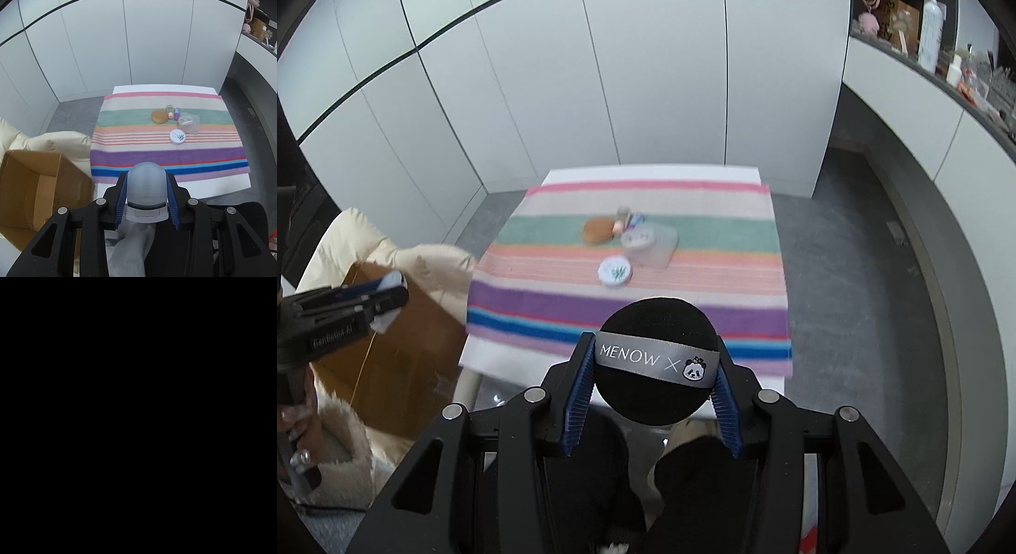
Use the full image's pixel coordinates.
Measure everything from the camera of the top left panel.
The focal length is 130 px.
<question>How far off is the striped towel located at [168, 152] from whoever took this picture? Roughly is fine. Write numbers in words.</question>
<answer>forty-four centimetres</answer>
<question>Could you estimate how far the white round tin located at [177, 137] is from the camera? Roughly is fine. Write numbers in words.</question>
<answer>forty-five centimetres</answer>
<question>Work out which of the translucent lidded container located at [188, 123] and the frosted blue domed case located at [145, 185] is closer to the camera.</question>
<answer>the frosted blue domed case</answer>
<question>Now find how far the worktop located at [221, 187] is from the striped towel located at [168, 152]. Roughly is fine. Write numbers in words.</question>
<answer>twenty-two centimetres</answer>
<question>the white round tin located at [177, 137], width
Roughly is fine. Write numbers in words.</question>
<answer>six centimetres</answer>
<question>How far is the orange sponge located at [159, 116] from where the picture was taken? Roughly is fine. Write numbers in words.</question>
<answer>fifty centimetres</answer>
